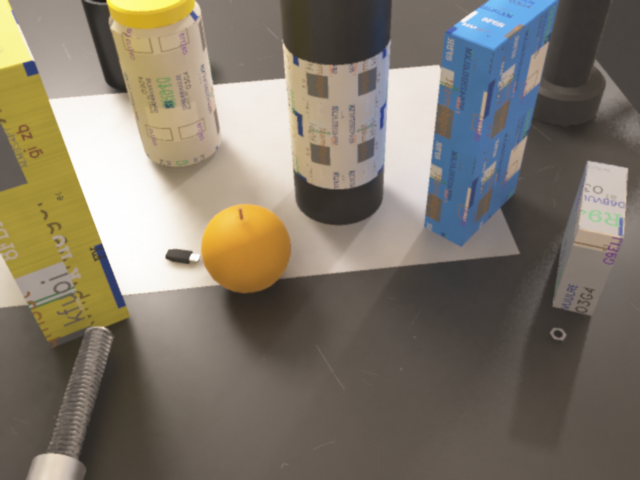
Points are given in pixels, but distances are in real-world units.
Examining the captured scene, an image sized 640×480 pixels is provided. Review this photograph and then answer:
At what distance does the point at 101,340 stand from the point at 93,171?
8.45 inches

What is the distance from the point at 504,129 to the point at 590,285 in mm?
125

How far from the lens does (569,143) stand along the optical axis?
24.77 inches

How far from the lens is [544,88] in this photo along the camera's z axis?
0.631 meters

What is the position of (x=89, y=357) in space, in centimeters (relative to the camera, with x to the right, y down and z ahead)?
(-15.3, 7.8, 45.3)

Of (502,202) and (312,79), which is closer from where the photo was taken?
(312,79)

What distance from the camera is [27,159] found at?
1.259 ft

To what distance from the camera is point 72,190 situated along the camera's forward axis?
1.347 feet

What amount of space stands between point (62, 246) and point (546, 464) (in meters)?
0.329

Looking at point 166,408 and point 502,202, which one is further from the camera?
point 502,202

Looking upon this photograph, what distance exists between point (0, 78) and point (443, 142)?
28.8cm

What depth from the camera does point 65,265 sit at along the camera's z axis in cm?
44.4

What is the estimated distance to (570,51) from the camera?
1.988ft

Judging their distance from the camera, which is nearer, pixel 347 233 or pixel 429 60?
pixel 347 233

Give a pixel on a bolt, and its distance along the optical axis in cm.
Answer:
(75, 411), 42.4 cm

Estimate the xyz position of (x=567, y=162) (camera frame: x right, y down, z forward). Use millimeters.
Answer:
(221, -69, 610)

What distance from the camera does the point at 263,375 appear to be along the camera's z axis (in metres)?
0.466

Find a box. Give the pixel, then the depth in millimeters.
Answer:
[591,237], 442 millimeters

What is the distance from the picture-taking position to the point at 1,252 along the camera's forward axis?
415 millimetres
